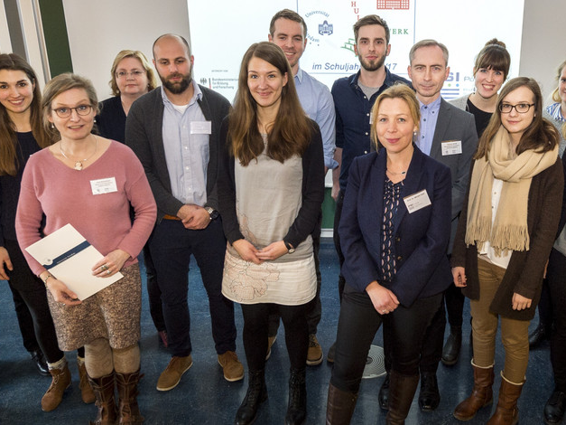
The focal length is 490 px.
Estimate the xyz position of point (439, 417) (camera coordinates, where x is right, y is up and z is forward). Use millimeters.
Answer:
(763, -1004, 2292)

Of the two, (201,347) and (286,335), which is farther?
(201,347)

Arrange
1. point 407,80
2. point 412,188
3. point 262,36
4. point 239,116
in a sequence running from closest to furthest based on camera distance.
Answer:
1. point 412,188
2. point 239,116
3. point 407,80
4. point 262,36

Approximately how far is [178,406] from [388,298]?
4.51 ft

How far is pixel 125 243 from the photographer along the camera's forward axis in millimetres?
2199

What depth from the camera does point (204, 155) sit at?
2.47m

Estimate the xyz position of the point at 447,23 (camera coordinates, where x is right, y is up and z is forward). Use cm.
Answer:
(136, 157, 387)

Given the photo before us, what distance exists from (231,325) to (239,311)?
943mm

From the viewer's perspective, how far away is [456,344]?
8.93 ft

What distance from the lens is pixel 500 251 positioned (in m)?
1.93

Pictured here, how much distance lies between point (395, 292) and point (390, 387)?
485mm

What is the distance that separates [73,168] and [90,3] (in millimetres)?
3031

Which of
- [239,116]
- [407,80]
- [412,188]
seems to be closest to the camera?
[412,188]

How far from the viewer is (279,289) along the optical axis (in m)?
2.17

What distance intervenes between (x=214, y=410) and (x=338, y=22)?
308cm

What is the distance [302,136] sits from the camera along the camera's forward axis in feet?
6.83

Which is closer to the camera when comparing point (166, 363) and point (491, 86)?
point (491, 86)

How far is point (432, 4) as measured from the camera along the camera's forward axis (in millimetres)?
3858

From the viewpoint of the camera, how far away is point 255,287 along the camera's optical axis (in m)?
2.19

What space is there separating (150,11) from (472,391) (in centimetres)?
395

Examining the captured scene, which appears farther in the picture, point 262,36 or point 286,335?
point 262,36

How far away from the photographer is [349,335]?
1.91m

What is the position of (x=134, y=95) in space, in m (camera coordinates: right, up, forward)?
(-0.83, 0.68, 3.04)
